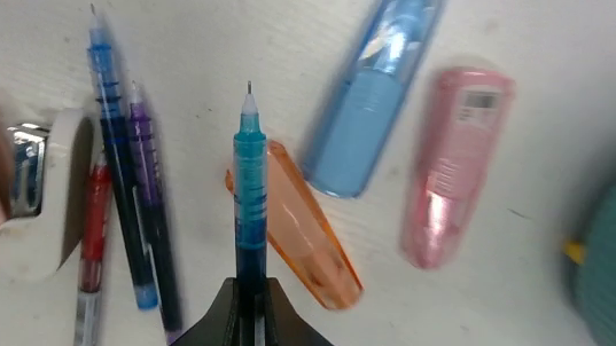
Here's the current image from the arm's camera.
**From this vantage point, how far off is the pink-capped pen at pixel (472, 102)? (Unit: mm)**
Maybe 167 millimeters.

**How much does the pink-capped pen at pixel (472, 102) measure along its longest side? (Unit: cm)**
Maybe 8.5 centimeters.

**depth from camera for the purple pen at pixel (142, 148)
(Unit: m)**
I'd say 0.171 meters.

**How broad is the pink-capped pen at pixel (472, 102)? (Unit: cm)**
Best guess: 2.7 centimeters.

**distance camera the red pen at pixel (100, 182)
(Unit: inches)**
Somewhere near 6.9 inches.

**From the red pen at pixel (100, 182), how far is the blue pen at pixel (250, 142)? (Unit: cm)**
It comes to 8.4 centimeters.

